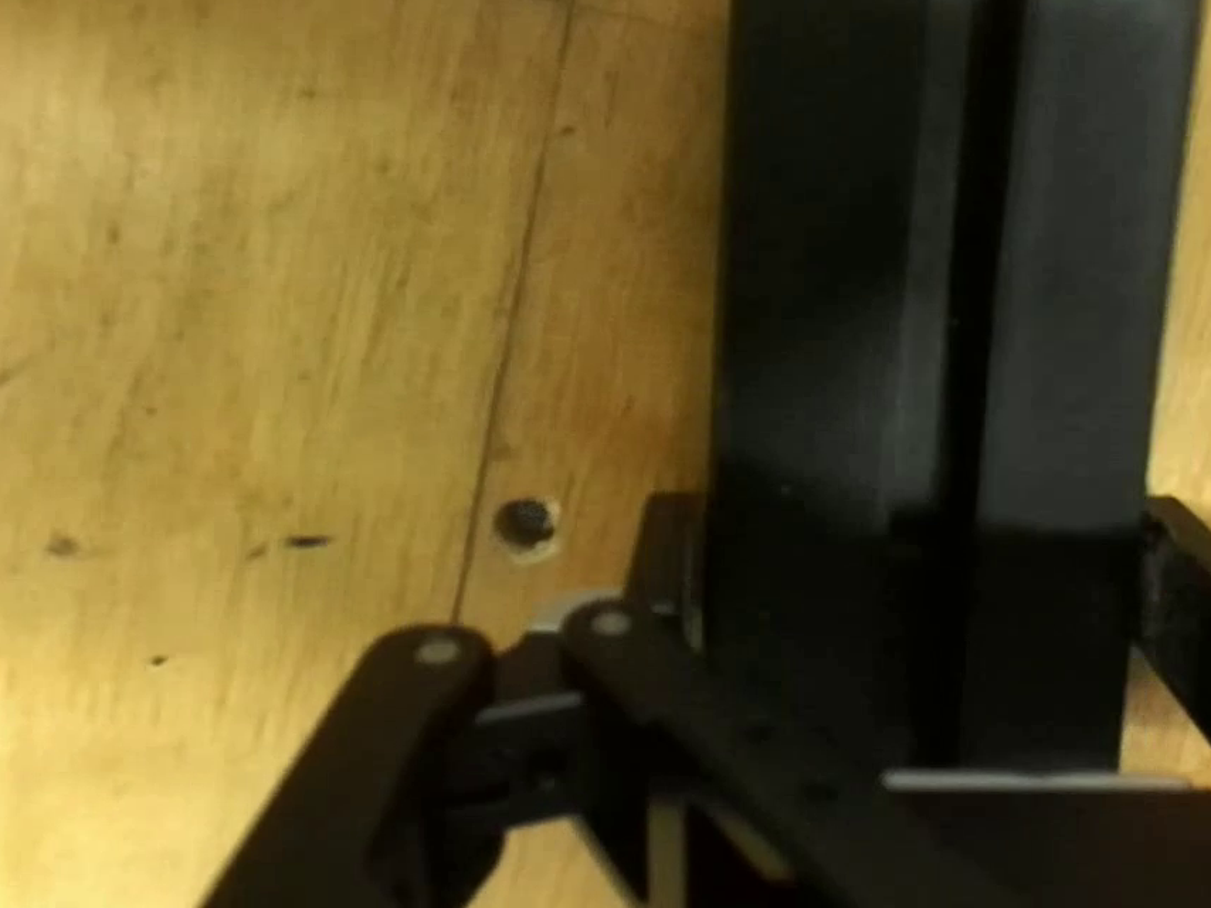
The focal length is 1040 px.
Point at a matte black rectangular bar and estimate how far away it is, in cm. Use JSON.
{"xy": [1094, 9], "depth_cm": 13.5}
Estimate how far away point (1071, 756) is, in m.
0.16
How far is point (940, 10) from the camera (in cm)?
14.5
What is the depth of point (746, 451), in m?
0.14
